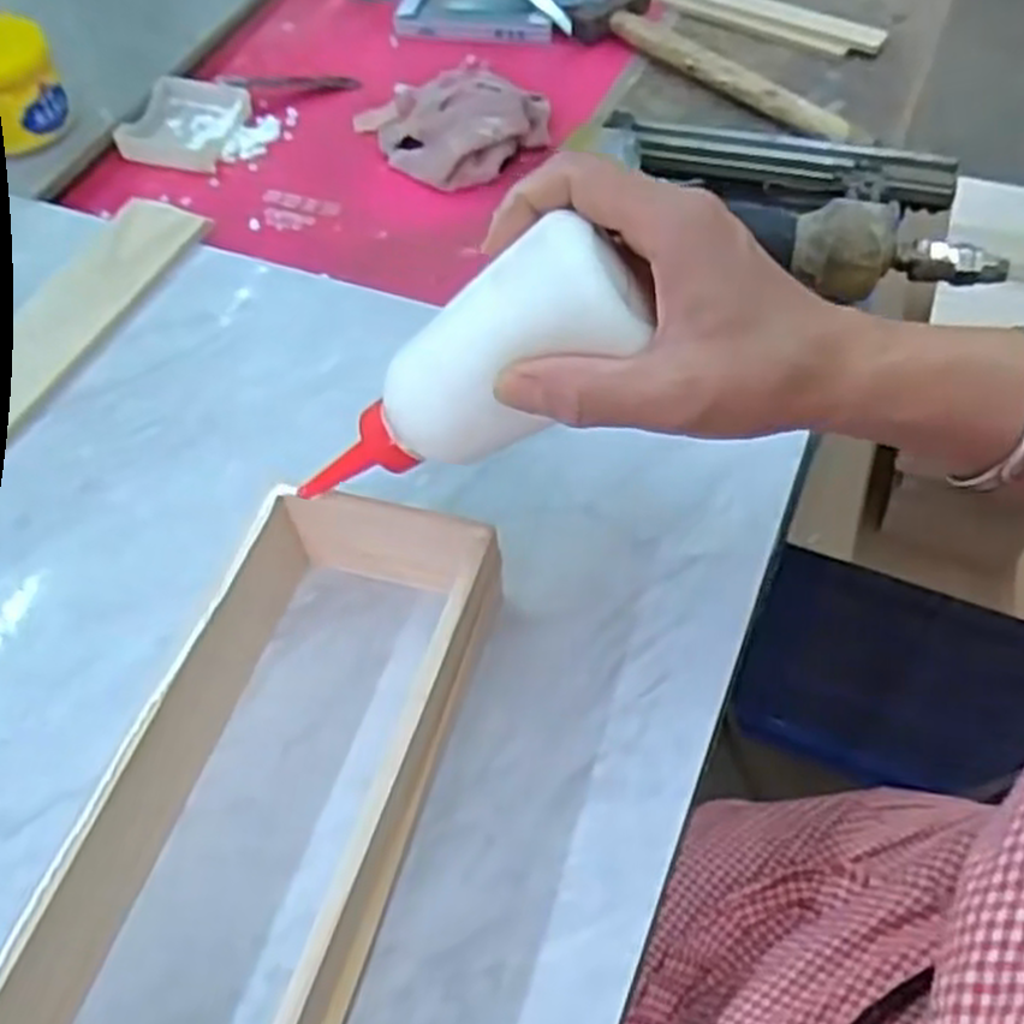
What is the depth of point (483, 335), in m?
0.33
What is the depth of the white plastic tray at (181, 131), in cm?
68.1
